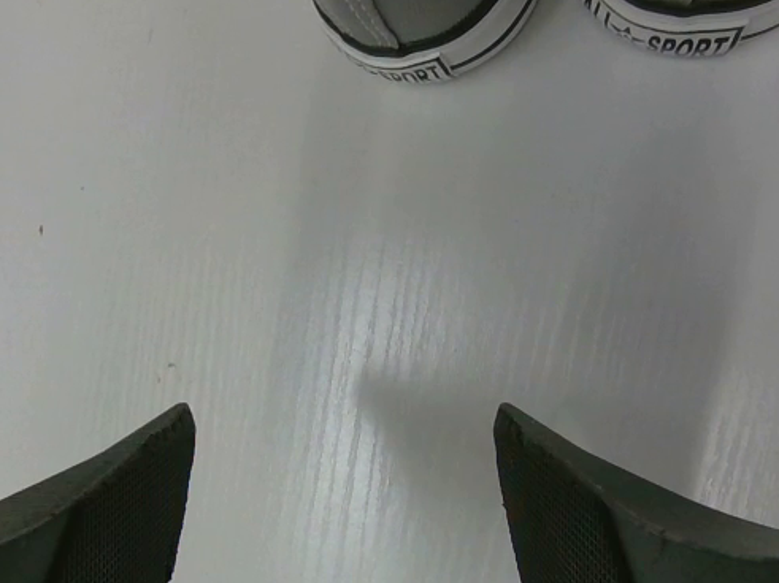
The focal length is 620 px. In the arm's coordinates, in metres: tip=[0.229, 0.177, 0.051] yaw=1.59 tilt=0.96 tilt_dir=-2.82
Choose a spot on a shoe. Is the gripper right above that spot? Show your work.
Shoe: at (418, 16)
Going straight down, the gripper lands at: (396, 407)
Error right in the picture: about 0.021 m
Error up in the picture: about 0.096 m
Picture right, in the arm's axes = (cos(yaw), sin(yaw)) = (cos(1.59), sin(1.59)) = (-0.019, 1.000)
Picture up, in the arm's axes = (-sin(yaw), cos(yaw)) = (-1.000, -0.019)
Move = error right * picture right + error up * picture up = 0.021 * (-0.019, 1.000) + 0.096 * (-1.000, -0.019) = (-0.096, 0.019) m
New position = tip + move = (0.229, 0.177) + (-0.096, 0.019) = (0.133, 0.196) m
Length of the move = sqrt((-0.096)^2 + 0.019^2) = 0.098 m
Lined up (within 0.02 m)? 0.098 >= 0.02, so no
